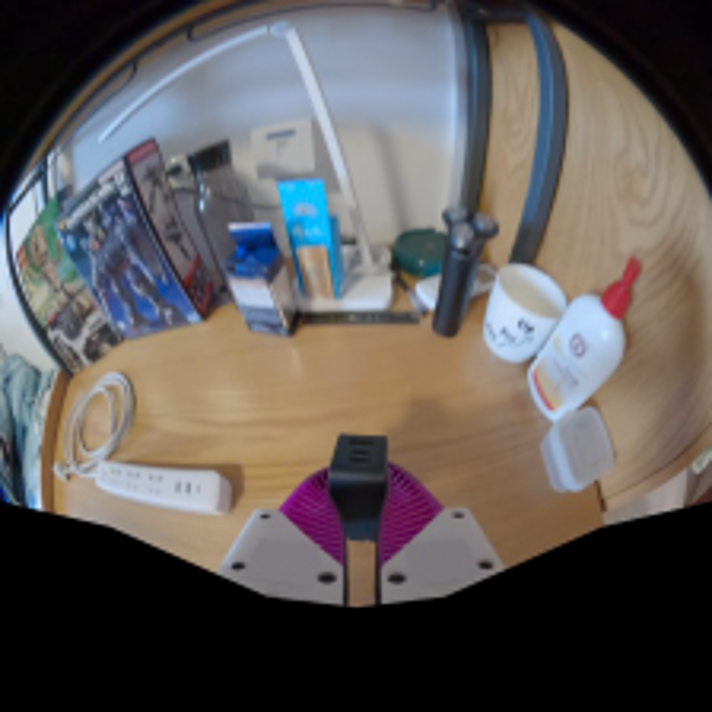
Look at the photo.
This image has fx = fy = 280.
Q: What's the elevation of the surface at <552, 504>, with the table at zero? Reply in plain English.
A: It's 0.0 inches up.
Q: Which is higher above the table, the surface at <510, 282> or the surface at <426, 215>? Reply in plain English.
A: It's the surface at <510, 282>.
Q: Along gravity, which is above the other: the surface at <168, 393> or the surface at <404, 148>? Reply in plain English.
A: It's the surface at <404, 148>.
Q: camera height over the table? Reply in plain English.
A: It's 10.5 inches up.
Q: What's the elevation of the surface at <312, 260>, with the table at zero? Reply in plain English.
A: Its height is 3.4 inches.
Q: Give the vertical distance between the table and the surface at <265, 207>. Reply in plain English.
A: It's 4.2 inches up.
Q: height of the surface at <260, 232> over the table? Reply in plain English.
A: It's 5.4 inches up.
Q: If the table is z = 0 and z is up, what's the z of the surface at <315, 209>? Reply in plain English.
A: Its height is 6.0 inches.
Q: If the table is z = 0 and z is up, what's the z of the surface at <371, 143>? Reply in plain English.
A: Its height is 7.5 inches.
